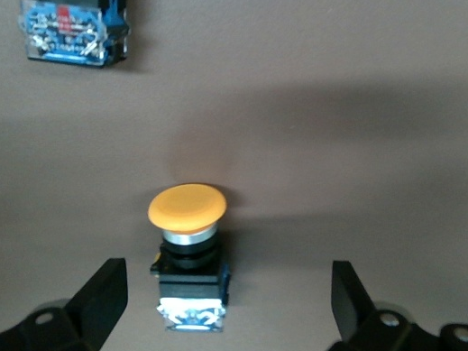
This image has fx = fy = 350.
In this image, the depth of the round yellow-orange cap is roughly 17.2 centimetres.
From the image, the width of the round yellow-orange cap is estimated at 3.8 centimetres.
